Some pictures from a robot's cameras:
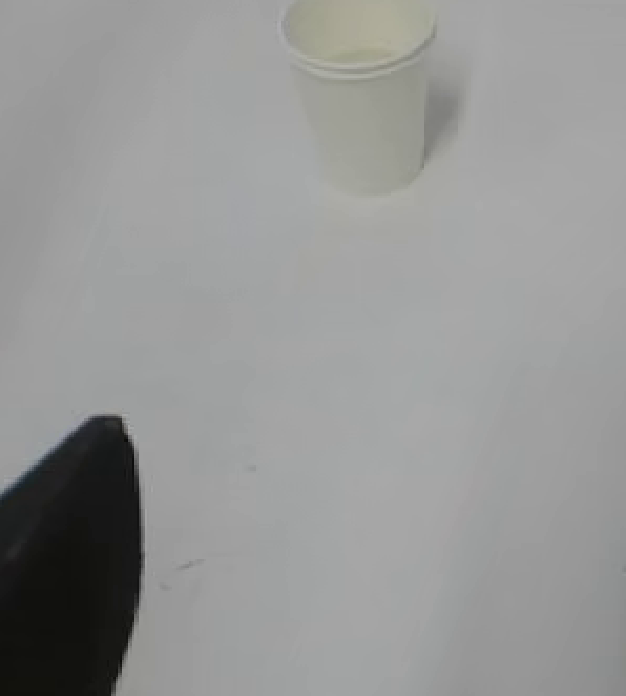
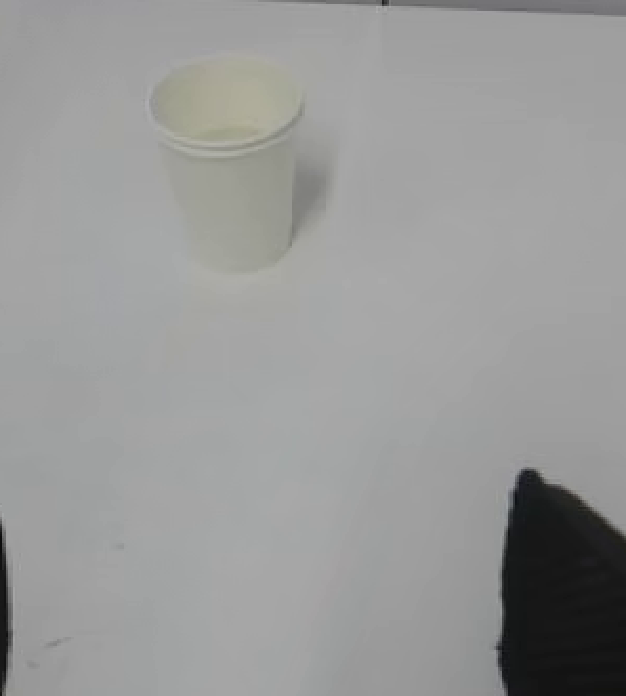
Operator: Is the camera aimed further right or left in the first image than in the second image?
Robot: left
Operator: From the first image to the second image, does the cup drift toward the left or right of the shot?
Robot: left
